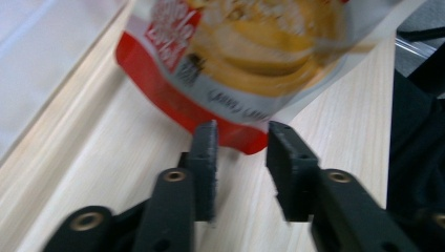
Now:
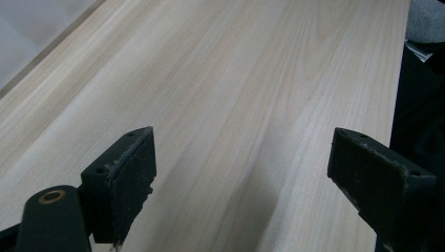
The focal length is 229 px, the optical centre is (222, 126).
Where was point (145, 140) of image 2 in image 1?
on the gripper
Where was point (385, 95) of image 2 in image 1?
[377, 161]
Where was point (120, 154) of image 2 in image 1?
on the gripper
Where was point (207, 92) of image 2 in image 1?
hidden
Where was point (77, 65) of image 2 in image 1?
[30, 183]
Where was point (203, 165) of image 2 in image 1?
out of view
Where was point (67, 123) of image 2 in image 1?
out of view
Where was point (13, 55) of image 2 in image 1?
out of view
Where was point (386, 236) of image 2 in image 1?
on the gripper
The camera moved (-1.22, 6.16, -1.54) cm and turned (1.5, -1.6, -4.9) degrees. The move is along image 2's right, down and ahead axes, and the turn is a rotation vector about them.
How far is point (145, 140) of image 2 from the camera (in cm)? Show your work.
Match in image 1: it moves with the camera, so can't triangulate
Depth ~ 8.2 cm
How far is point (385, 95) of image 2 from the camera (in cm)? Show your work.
Match in image 1: (377, 161)
Lens distortion: small
Without the rotation = (377, 161) rotated by (-1.5, 1.6, 4.9) degrees = (383, 182)
Shift in y = 182 - 95 = 87 px
Pixels from centre = 182 - 126 = 56 px
Depth = (focal length * move down - pixels from centre * move ahead) / shift = (229 * 6.16 - 56 * (-1.54)) / 87 = (1410.64 - (-86.24)) / 87 = 1496.88 / 87 = 17.2 cm
